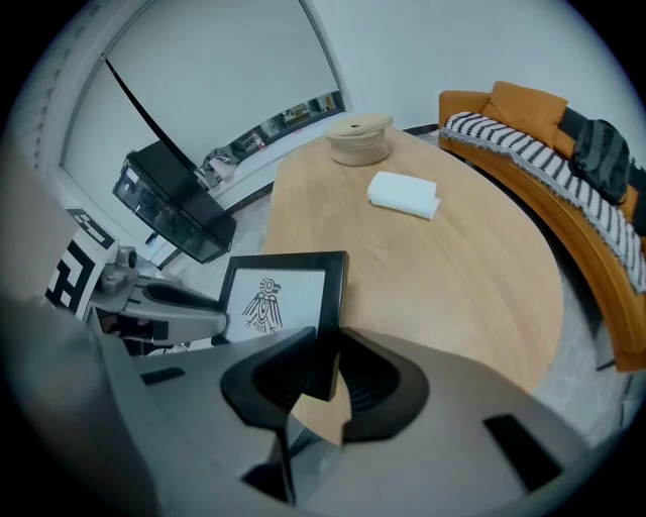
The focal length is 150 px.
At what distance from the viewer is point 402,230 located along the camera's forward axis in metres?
0.22

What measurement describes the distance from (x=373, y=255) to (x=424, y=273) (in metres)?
0.07

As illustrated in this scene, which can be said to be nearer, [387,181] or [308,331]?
[308,331]

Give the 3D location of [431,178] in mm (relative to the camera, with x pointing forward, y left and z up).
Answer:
(253, -210, 157)

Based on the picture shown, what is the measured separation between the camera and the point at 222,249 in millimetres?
1141

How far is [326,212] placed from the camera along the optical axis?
0.30 meters

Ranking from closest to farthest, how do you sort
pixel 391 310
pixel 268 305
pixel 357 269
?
pixel 268 305, pixel 391 310, pixel 357 269

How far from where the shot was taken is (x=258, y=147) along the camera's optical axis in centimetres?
126.9

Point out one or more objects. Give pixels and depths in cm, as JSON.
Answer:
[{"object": "round beige woven basket", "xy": [361, 137], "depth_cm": 27.8}, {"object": "white folded rectangular cloth", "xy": [404, 193], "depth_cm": 21.6}]

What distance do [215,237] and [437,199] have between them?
54.48 inches

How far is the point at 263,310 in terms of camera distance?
0.14 m

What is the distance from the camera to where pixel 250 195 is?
4.633 feet

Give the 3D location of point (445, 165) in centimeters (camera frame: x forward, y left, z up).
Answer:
(26.0, -26.5, 20.3)

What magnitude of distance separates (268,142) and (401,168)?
155.3cm

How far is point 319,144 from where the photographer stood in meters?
0.56

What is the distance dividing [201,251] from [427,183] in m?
1.56

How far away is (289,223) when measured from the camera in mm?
320

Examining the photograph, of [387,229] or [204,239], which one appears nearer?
[387,229]
